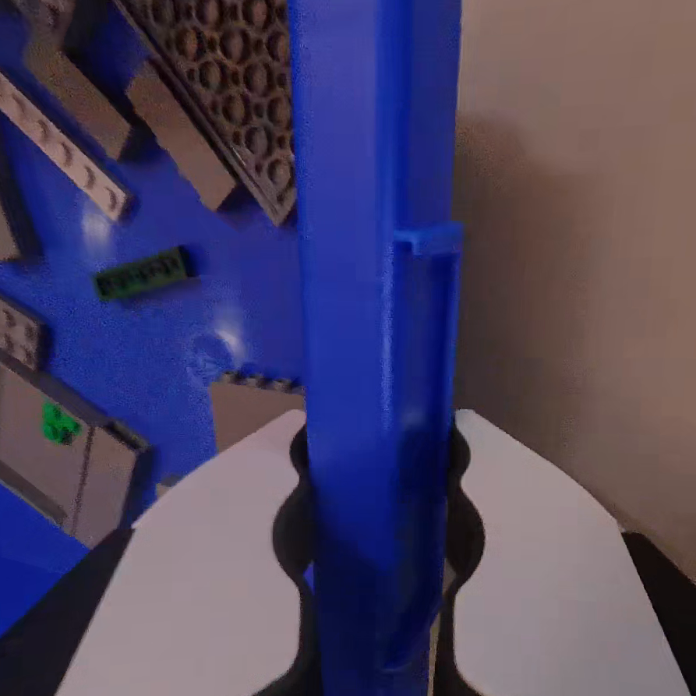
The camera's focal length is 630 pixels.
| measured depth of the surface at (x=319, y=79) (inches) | 3.7 |
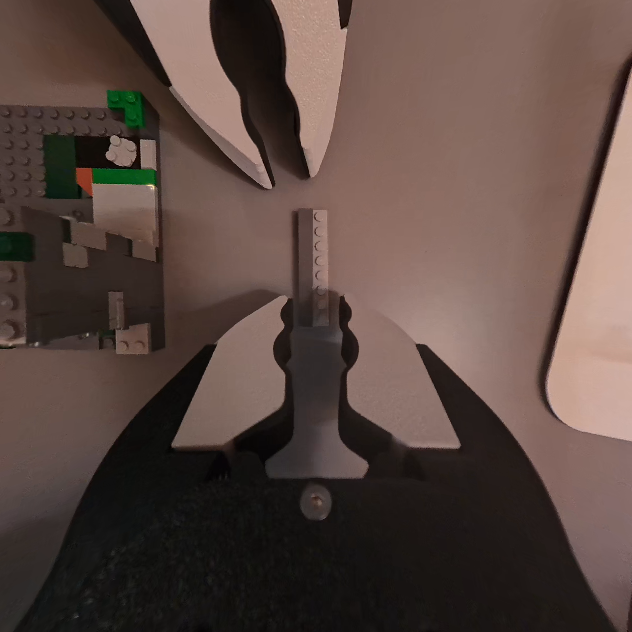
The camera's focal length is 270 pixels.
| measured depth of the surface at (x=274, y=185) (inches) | 5.7 |
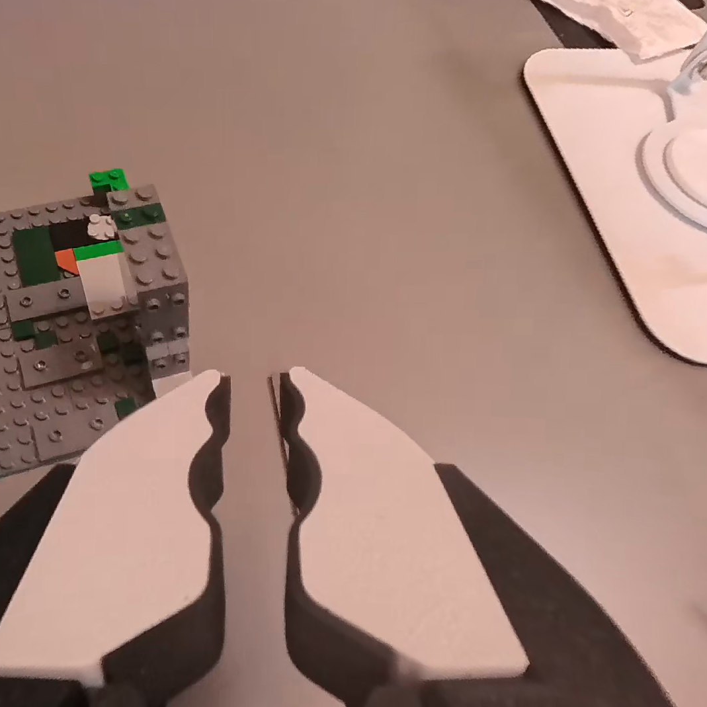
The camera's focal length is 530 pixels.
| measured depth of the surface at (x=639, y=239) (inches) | 12.8 |
